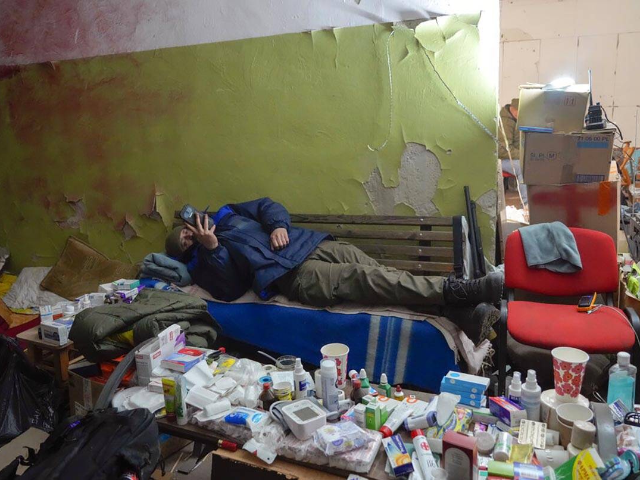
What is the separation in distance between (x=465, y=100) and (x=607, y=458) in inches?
84.5

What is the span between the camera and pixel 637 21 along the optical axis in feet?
18.3

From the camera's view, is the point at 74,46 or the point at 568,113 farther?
the point at 74,46

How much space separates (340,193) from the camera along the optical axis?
3.14m

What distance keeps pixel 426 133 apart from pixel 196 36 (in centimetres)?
180

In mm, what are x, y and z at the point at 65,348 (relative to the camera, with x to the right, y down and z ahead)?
(-1273, 543, 2331)

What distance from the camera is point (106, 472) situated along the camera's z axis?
1.32 meters

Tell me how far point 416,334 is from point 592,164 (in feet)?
4.43

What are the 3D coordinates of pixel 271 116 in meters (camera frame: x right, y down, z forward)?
(-0.33, -0.85, 3.23)

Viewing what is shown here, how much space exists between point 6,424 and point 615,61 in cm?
689

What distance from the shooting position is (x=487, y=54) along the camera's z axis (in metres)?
2.74

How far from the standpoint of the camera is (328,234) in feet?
9.91

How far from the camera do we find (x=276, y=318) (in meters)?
2.59

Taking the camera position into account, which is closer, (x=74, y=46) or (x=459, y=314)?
(x=459, y=314)

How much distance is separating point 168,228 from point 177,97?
0.99 m

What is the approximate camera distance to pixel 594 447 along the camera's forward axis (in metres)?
1.18

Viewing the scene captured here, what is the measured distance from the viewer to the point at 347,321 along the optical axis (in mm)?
2454

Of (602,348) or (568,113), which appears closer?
(602,348)

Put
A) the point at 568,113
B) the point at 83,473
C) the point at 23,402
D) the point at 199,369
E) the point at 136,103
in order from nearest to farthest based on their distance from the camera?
the point at 83,473
the point at 199,369
the point at 23,402
the point at 568,113
the point at 136,103

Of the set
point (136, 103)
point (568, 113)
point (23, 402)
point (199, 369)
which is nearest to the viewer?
point (199, 369)

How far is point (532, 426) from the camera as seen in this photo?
1324 millimetres

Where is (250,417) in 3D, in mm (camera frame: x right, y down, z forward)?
(-217, 556, 1469)

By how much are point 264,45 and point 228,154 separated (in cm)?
78
